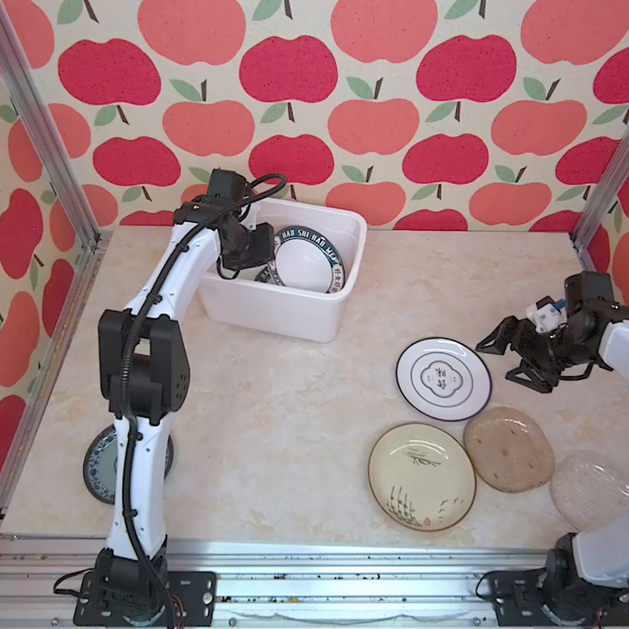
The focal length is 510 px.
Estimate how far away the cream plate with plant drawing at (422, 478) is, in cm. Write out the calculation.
Actual span ~ 17.6 cm
Endpoints: (368, 478), (476, 478)
Span in the image = 476 - 368 = 108 px
Distance = focal length * actual span / span in the image = 510 * 17.6 / 108 = 83.1 cm
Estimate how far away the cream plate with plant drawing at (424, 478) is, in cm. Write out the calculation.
Actual span ~ 17.7 cm
Endpoints: (424, 422), (424, 533)
Span in the image = 533 - 422 = 111 px
Distance = focal length * actual span / span in the image = 510 * 17.7 / 111 = 81.3 cm
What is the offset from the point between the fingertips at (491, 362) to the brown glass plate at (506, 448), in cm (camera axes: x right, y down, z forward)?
3.2, 15.4, 1.8
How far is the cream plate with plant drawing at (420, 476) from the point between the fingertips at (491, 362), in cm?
22.8
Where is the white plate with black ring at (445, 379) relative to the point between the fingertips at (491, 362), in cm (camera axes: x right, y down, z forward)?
-5.5, 4.7, 9.5
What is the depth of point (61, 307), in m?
1.160
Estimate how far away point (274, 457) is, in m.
0.902
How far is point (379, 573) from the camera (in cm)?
79.0
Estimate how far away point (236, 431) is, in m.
0.918
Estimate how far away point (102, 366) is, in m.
0.604
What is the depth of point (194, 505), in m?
0.846
